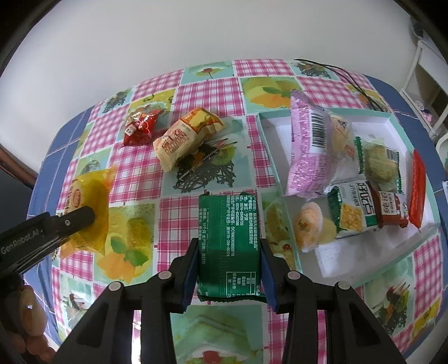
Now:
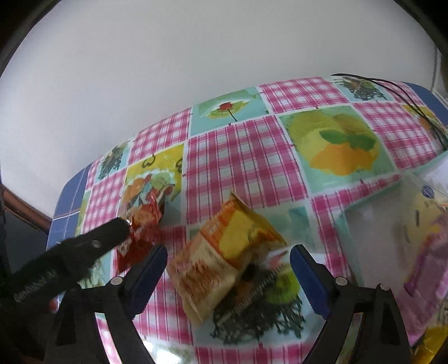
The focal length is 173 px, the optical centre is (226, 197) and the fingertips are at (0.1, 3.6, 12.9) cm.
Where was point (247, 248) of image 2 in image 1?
[203, 124]
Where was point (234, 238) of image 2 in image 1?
[197, 119]
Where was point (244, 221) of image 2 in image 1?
[204, 113]
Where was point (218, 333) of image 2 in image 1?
[178, 185]
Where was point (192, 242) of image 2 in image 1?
[174, 124]
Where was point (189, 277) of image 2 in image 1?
[170, 137]
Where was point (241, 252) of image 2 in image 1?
[199, 124]
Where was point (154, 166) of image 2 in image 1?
[152, 100]
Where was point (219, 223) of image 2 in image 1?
[190, 114]
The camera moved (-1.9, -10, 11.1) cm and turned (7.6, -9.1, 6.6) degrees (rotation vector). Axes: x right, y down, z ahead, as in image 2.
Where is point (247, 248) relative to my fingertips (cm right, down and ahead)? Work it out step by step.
In image 1: (203, 124)
Lens distortion: too large to triangulate
Depth by eye ≈ 11.2 cm
Right of the camera ≈ 1.4 cm
Down from the camera ≈ 3.5 cm
From the fingertips = (right, down, depth) − fingertips = (1.4, 3.5, 11.2) − (0.1, 3.6, 12.9) = (1.3, -0.1, -1.7) cm
Between the fingers? yes
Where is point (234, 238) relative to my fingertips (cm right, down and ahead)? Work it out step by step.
In image 1: (197, 119)
Lens distortion: too large to triangulate
Depth by eye ≈ 11.7 cm
Right of the camera = (x − centre x) × depth ÷ focal length = (234 − 226) × 11.7 ÷ 173 = 0.5 cm
Down from the camera = (y − centre y) × depth ÷ focal length = (238 − 197) × 11.7 ÷ 173 = 2.8 cm
From the fingertips = (right, down, depth) − fingertips = (0.5, 2.8, 11.7) − (0.1, 3.6, 12.9) = (0.4, -0.8, -1.2) cm
Between the fingers? maybe
